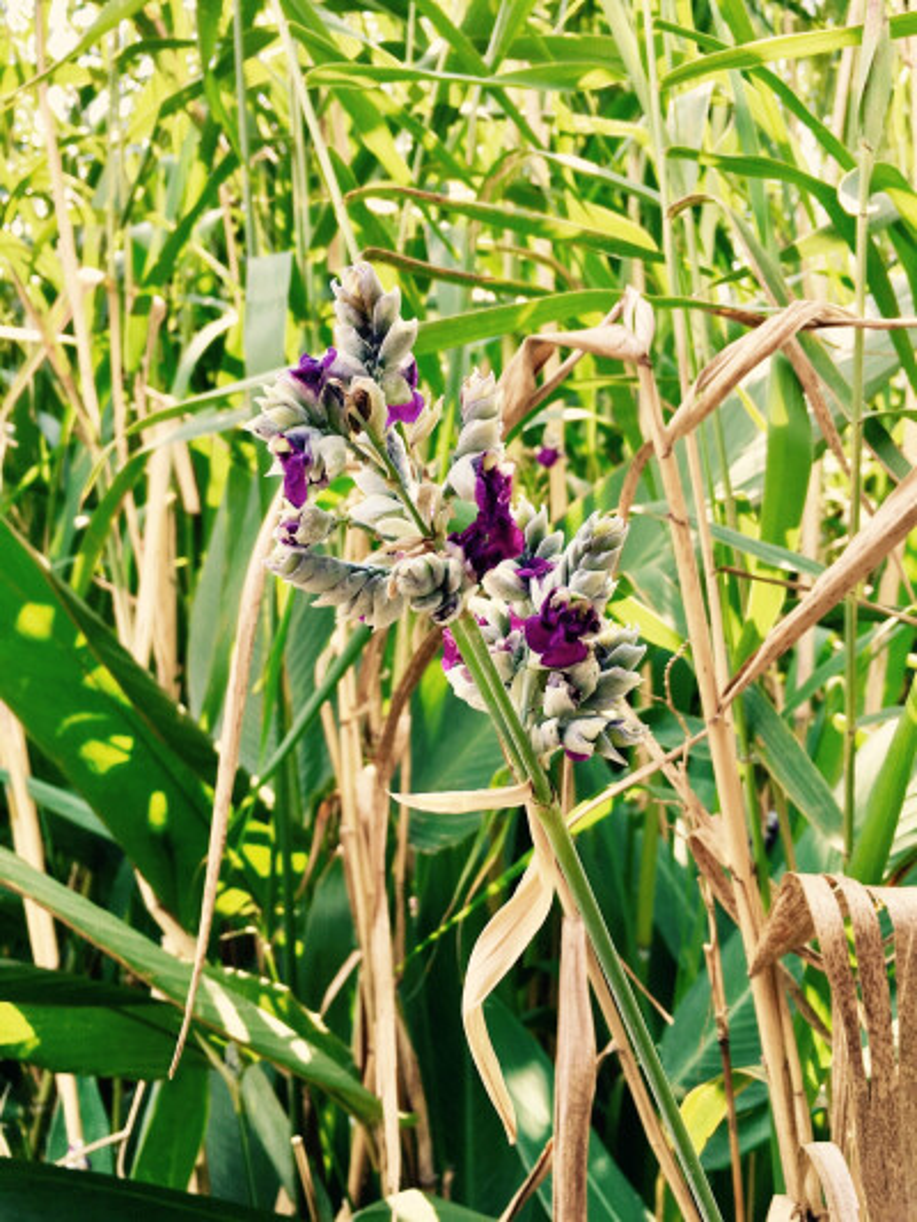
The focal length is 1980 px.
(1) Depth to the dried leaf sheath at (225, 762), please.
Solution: Roughly 0.799 m
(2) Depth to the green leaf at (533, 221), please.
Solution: Roughly 1.006 m
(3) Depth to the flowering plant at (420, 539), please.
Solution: Roughly 0.643 m
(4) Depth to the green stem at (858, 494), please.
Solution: Roughly 0.892 m
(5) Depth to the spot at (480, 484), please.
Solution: Roughly 0.652 m
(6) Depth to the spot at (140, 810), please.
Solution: Roughly 1.248 m
